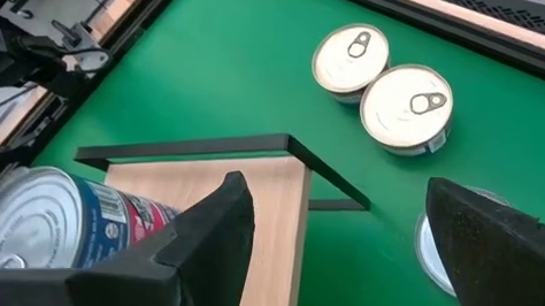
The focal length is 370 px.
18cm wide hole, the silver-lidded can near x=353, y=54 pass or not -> Yes
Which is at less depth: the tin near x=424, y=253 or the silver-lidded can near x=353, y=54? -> The tin
